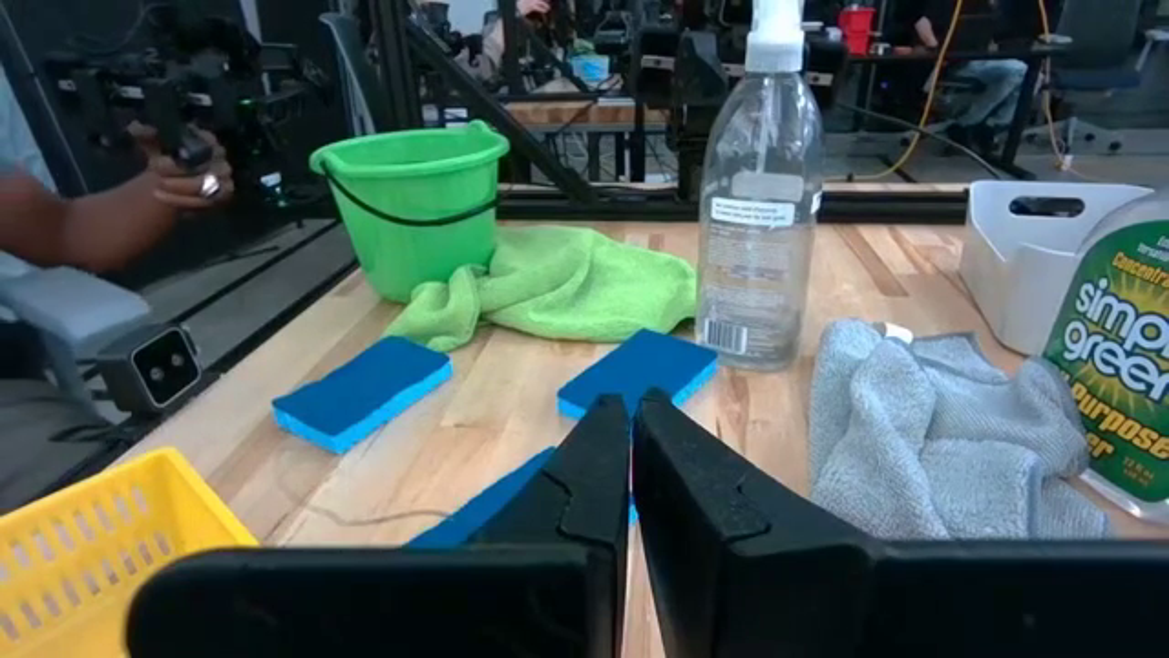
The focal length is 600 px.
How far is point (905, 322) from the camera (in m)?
0.473
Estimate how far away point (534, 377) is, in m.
0.426
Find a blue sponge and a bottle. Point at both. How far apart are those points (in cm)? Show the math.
Blue sponge: pixel (335, 410), depth ≈ 37.6 cm
Bottle: pixel (764, 147), depth ≈ 35.6 cm
Offset in the image plane ≈ 31.1 cm
Depth offset = 37.6 − 35.6 = 2.0 cm
Total distance = √(offset in the image plane² + depth offset²) = √(31.1² + 2.0²) = 31.2 cm
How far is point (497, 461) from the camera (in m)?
0.348
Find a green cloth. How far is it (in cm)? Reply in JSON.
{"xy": [574, 286], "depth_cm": 51.8}
